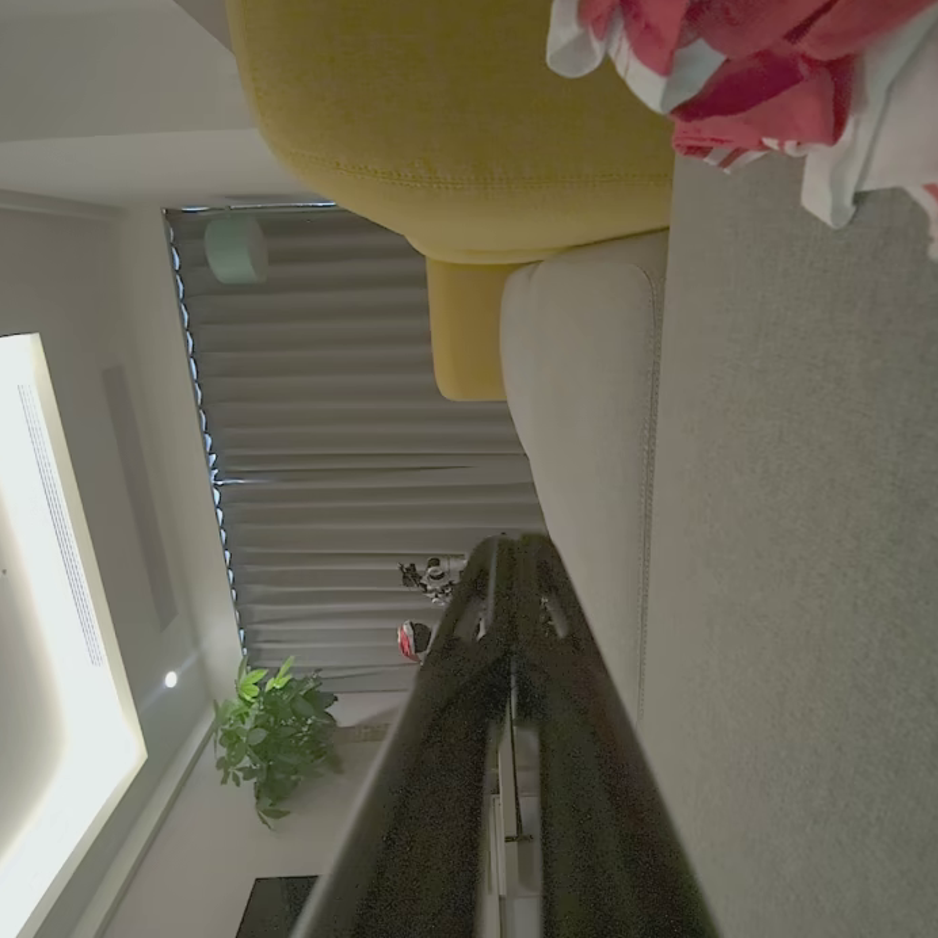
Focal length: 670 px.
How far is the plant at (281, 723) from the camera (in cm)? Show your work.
Real span ≈ 66.9 cm
Endpoints: (221, 776), (321, 690)
Apparent span = √((321 − 221)² + (776 − 690)²) = 132 px
Depth = focal length × real span ÷ apparent span = 670 × 66.9 ÷ 132 = 339.6 cm
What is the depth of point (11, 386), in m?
2.645
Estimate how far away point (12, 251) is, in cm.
271.0
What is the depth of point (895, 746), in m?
0.182
